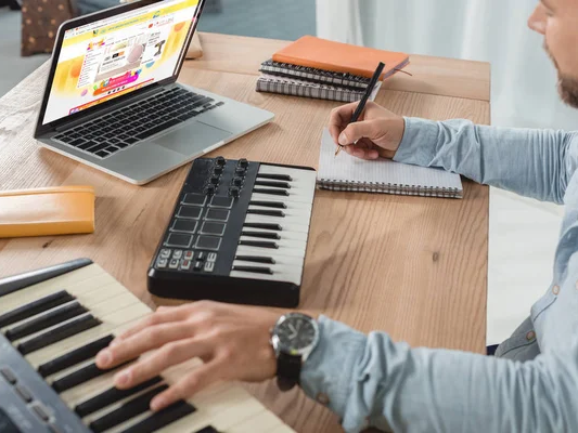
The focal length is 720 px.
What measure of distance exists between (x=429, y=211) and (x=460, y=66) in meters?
0.64

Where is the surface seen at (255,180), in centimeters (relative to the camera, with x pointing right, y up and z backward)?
(-5, 5, -106)

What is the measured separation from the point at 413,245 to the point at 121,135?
0.53 m

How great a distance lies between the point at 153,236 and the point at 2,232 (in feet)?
0.65

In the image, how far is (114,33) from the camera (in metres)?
1.20

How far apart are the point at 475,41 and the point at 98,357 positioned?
96.4 inches

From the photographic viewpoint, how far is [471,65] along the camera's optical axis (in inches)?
64.0

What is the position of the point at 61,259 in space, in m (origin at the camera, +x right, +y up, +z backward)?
(-0.29, -0.06, -0.94)

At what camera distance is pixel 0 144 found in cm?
120

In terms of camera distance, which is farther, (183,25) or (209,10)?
(209,10)

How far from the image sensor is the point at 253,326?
0.77 metres

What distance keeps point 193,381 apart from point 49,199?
44cm

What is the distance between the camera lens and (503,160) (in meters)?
1.20

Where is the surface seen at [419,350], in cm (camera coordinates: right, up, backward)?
(14, -14, -77)

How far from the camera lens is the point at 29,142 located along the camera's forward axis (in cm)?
121

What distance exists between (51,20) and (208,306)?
2.86 m

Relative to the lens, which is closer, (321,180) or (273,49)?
(321,180)

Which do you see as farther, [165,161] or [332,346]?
[165,161]

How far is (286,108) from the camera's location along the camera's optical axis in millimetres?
1391

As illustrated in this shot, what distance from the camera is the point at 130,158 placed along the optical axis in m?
1.16

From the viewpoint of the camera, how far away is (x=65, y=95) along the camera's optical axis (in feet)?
3.85

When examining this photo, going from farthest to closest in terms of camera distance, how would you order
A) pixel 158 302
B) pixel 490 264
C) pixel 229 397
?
pixel 490 264 > pixel 158 302 > pixel 229 397

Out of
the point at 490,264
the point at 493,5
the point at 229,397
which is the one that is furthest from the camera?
the point at 493,5
